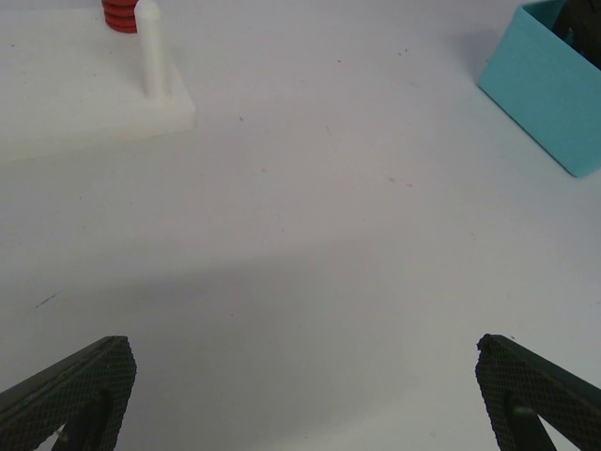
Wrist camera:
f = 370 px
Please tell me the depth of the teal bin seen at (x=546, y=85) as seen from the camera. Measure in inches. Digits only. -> 11.7
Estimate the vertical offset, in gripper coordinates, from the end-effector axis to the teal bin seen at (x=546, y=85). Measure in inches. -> up: 2.0
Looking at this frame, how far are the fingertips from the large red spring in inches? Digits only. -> 10.5
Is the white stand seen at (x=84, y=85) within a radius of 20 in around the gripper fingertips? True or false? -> true
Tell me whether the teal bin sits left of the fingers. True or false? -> false
